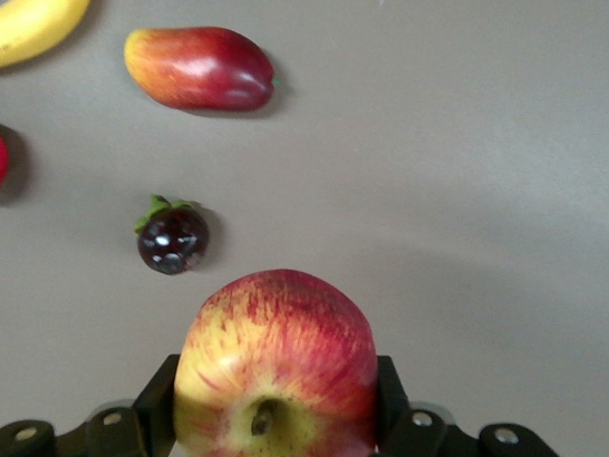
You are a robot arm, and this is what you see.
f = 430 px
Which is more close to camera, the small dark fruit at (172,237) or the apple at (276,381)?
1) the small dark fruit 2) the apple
2
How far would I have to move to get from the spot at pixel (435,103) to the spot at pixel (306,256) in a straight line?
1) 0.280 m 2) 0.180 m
2
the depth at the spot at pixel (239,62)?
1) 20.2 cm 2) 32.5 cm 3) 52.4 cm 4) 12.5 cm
2
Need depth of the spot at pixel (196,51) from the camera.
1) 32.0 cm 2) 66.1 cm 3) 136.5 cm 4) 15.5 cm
1
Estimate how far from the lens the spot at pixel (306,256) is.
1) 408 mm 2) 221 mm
1
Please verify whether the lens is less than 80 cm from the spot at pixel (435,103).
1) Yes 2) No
1
